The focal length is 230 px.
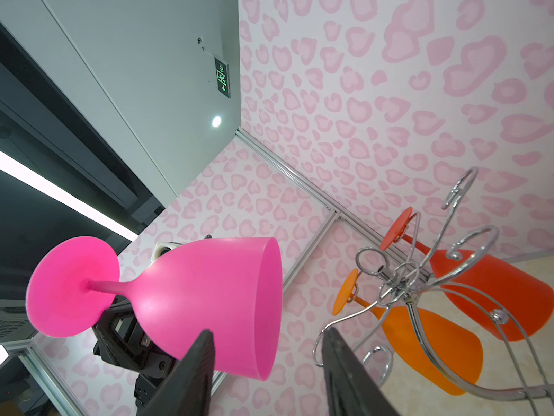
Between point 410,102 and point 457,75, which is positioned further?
point 410,102

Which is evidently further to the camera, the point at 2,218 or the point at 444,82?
the point at 2,218

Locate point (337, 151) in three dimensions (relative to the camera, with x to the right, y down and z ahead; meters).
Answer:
(0.199, -0.173, 0.782)

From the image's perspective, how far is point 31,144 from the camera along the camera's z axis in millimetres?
1927

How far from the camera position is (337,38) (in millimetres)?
545

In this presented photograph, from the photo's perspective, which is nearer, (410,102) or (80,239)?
(80,239)

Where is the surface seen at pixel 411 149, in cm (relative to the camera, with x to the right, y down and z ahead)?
(33.8, -13.7, 60.7)

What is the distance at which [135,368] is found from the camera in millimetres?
236

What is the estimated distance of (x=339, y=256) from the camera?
925 millimetres

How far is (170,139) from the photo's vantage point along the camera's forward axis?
229.8 cm

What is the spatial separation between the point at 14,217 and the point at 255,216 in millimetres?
2844

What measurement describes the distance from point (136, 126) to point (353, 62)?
6.397 ft

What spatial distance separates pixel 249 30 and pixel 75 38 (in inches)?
50.28

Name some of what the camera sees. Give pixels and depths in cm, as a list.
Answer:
- green exit sign (221, 76): 212.5 cm

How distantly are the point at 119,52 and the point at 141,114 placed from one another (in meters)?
0.463

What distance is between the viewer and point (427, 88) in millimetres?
494

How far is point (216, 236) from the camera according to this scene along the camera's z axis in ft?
2.983

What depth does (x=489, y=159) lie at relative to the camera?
1.667ft
